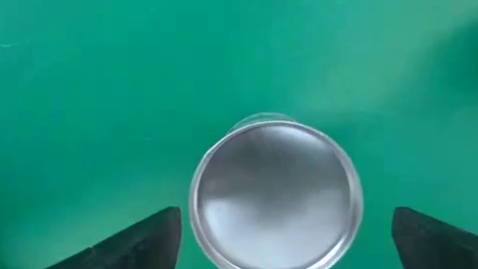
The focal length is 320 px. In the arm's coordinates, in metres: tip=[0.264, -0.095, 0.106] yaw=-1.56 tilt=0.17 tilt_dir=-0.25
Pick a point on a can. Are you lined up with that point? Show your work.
Can: pixel (276, 201)
Going straight down, the gripper lands at: (288, 220)
Offset right in the picture ≈ -0.004 m
Offset up in the picture ≈ 0.008 m
Picture right, in the arm's axes = (cos(yaw), sin(yaw)) = (cos(-1.56), sin(-1.56)) = (0.011, -1.000)
Picture up, in the arm's axes = (-sin(yaw), cos(yaw)) = (1.000, 0.011)
Move = offset right × picture right + offset up × picture up = -0.004 × (0.011, -1.000) + 0.008 × (1.000, 0.011) = (0.008, 0.004) m
Target = tip + move = (0.264, -0.095) + (0.008, 0.004) = (0.272, -0.091) m
Distance to move = √(0.008² + 0.004²) = 0.009 m
Lined up (within 0.02 m)? 0.009 < 0.02, so yes
